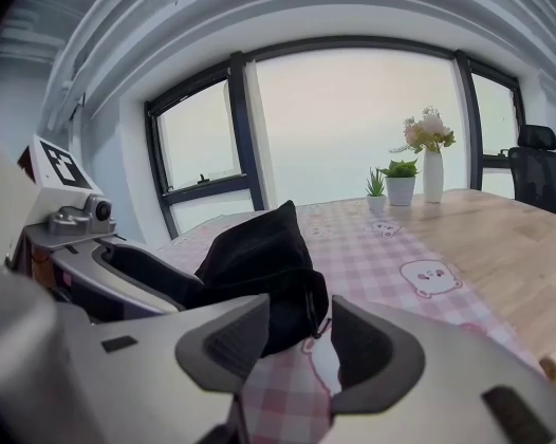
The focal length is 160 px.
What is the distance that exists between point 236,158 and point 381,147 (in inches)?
39.77

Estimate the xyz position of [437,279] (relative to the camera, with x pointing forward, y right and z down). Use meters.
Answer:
(0.145, 0.209, 0.081)

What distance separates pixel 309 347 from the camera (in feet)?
0.429

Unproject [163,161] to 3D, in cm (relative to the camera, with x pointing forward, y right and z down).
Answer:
(123.8, -102.7, -52.3)

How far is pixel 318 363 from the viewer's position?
0.372 ft

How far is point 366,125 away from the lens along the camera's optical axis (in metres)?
0.843

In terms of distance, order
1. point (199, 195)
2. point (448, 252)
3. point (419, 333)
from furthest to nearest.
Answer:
point (199, 195) → point (448, 252) → point (419, 333)

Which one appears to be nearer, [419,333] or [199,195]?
[419,333]

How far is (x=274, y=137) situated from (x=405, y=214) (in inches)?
36.83

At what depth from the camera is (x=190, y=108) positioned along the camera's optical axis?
3.400ft

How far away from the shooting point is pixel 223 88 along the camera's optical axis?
0.932m

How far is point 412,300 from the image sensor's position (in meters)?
0.136

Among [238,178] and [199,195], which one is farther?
[199,195]

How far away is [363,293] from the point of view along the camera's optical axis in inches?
6.90

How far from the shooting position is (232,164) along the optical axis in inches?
44.65

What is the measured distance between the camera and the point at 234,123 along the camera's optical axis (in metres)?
0.936

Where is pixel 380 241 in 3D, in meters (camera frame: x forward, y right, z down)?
(0.276, 0.200, 0.040)

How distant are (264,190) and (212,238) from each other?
659mm

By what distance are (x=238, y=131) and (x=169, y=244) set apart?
791 mm

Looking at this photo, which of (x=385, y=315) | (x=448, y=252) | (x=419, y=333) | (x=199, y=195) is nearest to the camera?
(x=419, y=333)

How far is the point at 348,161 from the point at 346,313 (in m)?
1.071

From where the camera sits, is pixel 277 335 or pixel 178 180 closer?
pixel 277 335

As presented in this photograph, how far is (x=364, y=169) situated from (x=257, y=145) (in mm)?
738
